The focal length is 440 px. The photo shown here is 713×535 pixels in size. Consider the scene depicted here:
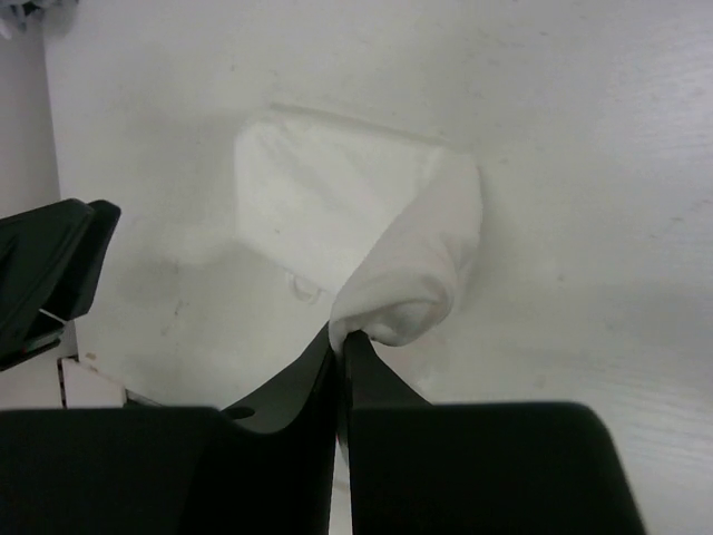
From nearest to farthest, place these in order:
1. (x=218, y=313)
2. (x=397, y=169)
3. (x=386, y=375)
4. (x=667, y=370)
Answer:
(x=386, y=375), (x=667, y=370), (x=397, y=169), (x=218, y=313)

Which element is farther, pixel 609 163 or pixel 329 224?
pixel 329 224

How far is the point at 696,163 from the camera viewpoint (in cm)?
19.1

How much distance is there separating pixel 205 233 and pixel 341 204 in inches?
7.04

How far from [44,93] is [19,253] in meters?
0.547

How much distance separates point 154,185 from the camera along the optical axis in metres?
0.456

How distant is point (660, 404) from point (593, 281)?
0.217ft

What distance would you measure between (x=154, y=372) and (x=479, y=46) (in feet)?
1.536

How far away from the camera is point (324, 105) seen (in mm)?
310

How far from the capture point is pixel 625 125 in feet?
0.672

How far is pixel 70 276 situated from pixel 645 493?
13.13 inches

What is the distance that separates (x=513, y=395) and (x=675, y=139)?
0.503 feet

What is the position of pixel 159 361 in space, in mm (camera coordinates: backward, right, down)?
(-493, -225, 102)

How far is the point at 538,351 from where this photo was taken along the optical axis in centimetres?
24.2

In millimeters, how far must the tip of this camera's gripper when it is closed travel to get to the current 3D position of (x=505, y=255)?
134

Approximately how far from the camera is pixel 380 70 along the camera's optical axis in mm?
279

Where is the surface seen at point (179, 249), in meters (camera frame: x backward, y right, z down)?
(-0.442, -0.180, -0.023)

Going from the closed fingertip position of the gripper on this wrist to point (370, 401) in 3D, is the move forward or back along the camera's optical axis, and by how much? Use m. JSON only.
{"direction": "back", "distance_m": 0.069}

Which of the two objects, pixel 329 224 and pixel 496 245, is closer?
pixel 496 245

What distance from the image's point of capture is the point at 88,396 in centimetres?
61.9

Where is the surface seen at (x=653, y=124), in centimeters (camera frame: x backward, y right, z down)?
(-19.9, 13.5, -6.7)

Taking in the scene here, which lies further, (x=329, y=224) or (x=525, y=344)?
(x=329, y=224)

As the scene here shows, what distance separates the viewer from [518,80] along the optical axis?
0.231 meters

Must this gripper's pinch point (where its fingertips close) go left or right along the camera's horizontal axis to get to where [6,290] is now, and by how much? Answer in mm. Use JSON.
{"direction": "left", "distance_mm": 168}

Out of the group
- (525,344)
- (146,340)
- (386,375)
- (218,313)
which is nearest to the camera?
(386,375)

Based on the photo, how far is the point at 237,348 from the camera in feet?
1.325

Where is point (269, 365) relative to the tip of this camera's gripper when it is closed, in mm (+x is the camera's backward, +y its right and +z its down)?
(-231, -73, 62)
